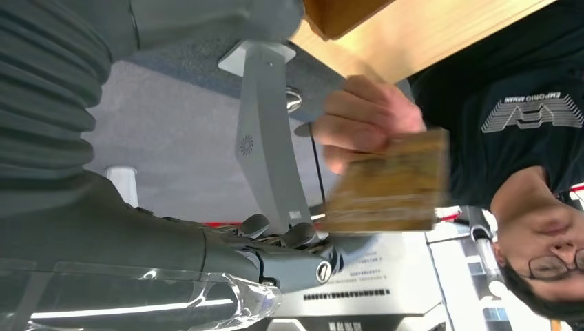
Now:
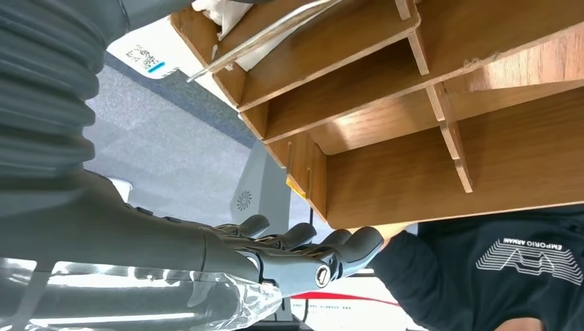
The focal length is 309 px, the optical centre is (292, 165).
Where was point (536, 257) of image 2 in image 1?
[535, 110]
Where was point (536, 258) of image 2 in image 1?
[536, 111]
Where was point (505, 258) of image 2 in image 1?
[507, 118]
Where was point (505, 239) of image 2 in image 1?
[506, 99]
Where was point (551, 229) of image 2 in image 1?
[550, 76]
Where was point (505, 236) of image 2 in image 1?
[506, 96]
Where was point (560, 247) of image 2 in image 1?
[559, 94]
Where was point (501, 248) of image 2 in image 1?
[502, 109]
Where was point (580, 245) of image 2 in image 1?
[580, 88]
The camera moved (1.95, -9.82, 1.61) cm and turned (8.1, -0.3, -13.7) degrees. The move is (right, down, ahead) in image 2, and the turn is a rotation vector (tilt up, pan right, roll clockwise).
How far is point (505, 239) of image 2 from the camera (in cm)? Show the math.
Match in image 1: (506, 99)
Lens distortion: small
Without the rotation = (506, 99) rotated by (-8.1, 0.3, 13.7) degrees = (511, 195)
Shift in y = 195 − 239 = -44 px
Pixels from centre = 195 − 165 = 30 px
Depth = (focal length × move down − pixels from centre × move ahead) ÷ shift = (309 × (-9.82) − 30 × 1.61) ÷ (-44) = (-3034.38 − 48.3) ÷ (-44) = -3082.68 ÷ (-44) = 70.1 cm
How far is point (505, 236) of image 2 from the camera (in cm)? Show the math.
Match in image 1: (506, 96)
Lens distortion: small
Without the rotation = (506, 96) rotated by (-8.1, 0.3, 13.7) degrees = (511, 192)
Shift in y = 192 − 236 = -44 px
Pixels from centre = 192 − 165 = 27 px
Depth = (focal length × move down − pixels from centre × move ahead) ÷ shift = (309 × (-9.82) − 27 × 1.61) ÷ (-44) = (-3034.38 − 43.47) ÷ (-44) = -3077.85 ÷ (-44) = 70.0 cm
